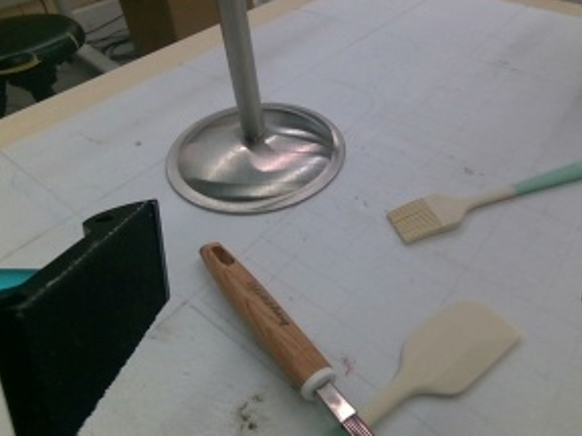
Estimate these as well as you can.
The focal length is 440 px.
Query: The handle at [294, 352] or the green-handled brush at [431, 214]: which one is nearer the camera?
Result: the handle
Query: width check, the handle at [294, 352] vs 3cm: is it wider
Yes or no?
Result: no
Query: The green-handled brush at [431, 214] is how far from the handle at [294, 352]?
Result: 0.143m
